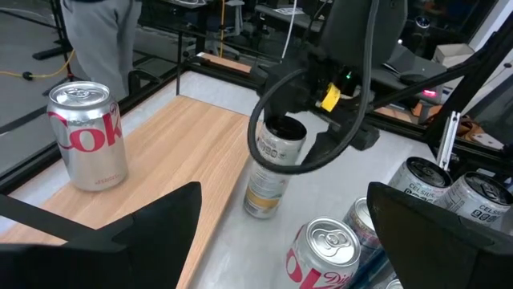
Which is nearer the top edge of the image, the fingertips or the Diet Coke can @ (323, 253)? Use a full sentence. The fingertips are nearer the top of the image than the Diet Coke can @ (323, 253).
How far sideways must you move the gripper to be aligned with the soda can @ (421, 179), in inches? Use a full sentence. Centering the tool tip on the soda can @ (421, 179) calls for a sideways translation of 7.2 inches to the right.
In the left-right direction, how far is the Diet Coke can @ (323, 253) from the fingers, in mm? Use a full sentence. To be in line with the Diet Coke can @ (323, 253), the fingertips should slide 49 millimetres to the right.
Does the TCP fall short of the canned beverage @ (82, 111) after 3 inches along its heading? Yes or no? yes
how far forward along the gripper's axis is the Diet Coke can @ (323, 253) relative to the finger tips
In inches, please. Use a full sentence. In the pointing direction, the distance still to close between the jaws and the Diet Coke can @ (323, 253) is 3.8 inches.
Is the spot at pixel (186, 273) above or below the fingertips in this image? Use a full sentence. In the image, the spot at pixel (186, 273) is below the fingertips.
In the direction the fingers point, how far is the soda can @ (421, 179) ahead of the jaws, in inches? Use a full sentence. The approach-axis offset between the TCP and the soda can @ (421, 179) is 7.0 inches.
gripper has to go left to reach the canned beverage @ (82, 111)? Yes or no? yes
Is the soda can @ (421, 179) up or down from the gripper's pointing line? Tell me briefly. It's down.
